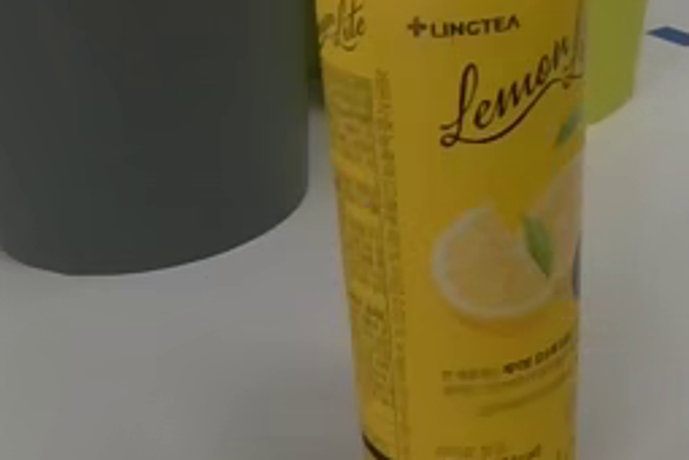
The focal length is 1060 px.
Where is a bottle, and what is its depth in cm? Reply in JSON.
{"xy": [452, 23], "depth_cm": 22.2}
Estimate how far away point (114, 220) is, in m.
0.448
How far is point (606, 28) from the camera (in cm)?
53.4
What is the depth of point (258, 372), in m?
0.390
